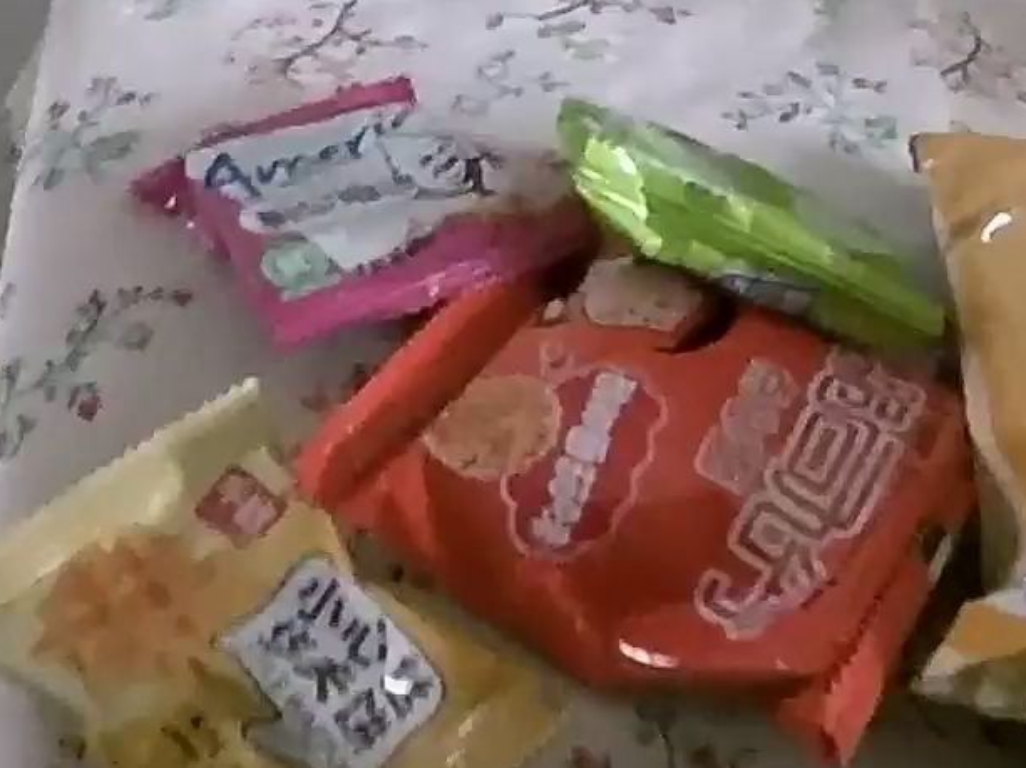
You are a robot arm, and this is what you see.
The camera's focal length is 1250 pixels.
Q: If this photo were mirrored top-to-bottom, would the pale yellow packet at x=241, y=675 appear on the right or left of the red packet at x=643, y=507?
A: Left.
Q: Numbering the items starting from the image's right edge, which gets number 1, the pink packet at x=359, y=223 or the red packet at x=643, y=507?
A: The red packet.
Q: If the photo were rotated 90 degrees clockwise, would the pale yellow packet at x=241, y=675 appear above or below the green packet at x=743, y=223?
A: Above.
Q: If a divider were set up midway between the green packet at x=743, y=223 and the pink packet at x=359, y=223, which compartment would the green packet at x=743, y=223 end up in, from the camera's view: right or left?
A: Right.
